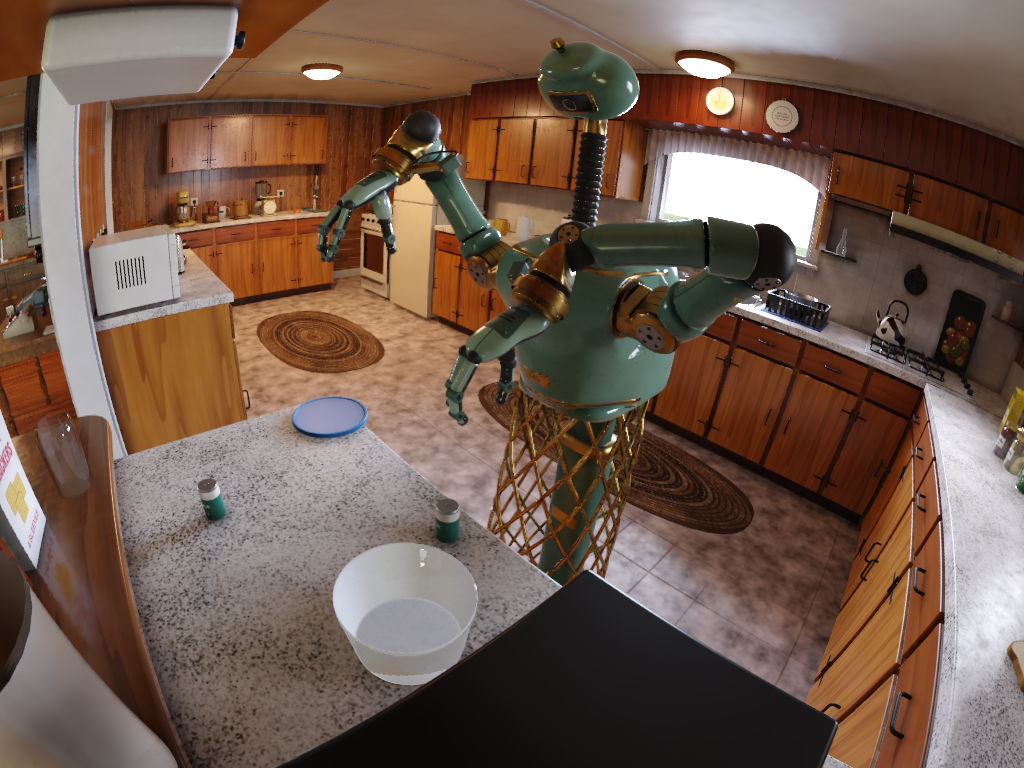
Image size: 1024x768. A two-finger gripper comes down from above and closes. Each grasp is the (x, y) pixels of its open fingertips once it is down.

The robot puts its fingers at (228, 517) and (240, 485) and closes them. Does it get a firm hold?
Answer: No

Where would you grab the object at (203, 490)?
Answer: [[195, 505], [228, 496]]

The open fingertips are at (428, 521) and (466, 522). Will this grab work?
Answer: Yes

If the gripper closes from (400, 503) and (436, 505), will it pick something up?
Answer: No

